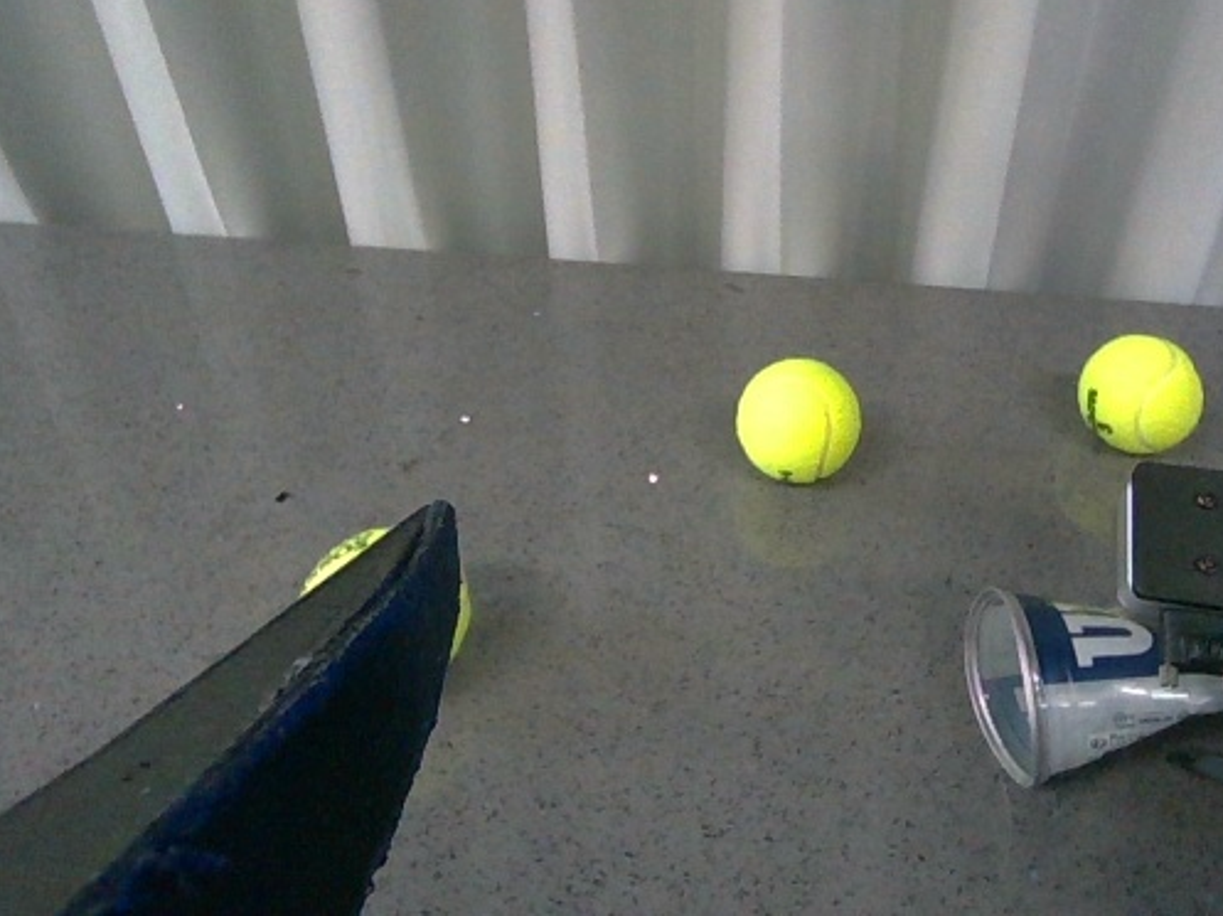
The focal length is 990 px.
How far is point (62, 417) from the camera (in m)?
0.57
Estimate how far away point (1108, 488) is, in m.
0.56
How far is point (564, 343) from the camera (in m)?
0.66
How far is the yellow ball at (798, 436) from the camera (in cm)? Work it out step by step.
Real size ~ 6.8 cm
Edges: (798, 358), (798, 483)
Size in pixels = 483 - 358 = 125 px
Distance = focal length * real size / size in pixels = 990 * 6.8 / 125 = 53.9 cm
